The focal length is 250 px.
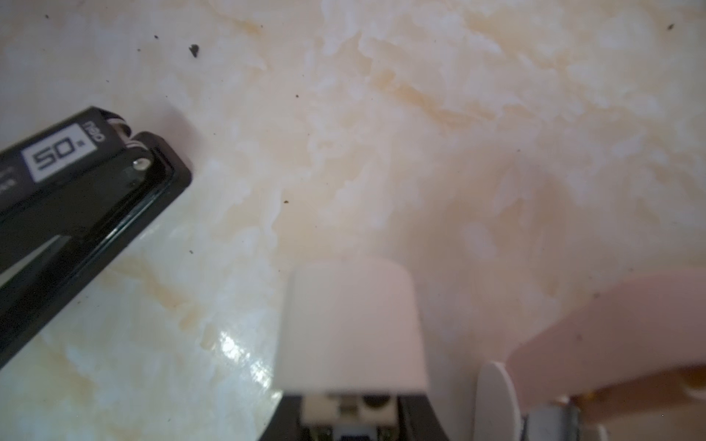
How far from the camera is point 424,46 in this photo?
0.126 metres

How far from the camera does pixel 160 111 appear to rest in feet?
0.422

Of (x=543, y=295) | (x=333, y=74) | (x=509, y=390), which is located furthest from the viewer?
(x=333, y=74)

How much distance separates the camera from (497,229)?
10.9 cm

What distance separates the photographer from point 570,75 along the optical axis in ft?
0.390

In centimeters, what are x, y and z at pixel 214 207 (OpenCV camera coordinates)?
(-6.6, -0.6, 11.9)

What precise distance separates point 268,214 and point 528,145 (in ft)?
0.411

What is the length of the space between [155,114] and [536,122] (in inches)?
7.48

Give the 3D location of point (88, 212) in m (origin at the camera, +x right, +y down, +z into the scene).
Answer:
(-0.108, -0.003, 0.101)

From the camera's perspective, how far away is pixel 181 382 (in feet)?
0.351

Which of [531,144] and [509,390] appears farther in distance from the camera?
[531,144]

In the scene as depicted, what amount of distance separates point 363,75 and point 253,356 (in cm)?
13.4

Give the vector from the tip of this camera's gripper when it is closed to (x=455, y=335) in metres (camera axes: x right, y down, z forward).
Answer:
(0.045, -0.005, 0.009)

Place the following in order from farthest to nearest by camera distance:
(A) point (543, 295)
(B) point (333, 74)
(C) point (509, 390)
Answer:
(B) point (333, 74) → (A) point (543, 295) → (C) point (509, 390)

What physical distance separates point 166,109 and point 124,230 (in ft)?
0.200

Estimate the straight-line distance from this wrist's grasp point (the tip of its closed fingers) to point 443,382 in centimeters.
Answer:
4.1

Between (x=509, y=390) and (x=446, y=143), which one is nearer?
(x=509, y=390)

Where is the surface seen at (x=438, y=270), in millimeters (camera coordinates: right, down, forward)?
(38, 20, 108)

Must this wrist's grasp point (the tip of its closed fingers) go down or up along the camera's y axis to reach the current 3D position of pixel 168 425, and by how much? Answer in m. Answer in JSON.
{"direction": "down", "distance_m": 0.031}

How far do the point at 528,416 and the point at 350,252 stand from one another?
7.9 centimetres

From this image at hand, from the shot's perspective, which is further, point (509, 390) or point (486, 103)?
point (486, 103)

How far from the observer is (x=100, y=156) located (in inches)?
3.53

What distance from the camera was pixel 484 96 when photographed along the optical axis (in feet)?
0.393

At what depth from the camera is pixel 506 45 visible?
0.123 metres

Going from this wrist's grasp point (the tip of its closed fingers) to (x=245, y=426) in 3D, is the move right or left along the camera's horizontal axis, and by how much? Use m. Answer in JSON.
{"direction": "left", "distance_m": 0.043}

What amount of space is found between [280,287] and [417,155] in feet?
0.280

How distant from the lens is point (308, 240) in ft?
0.373
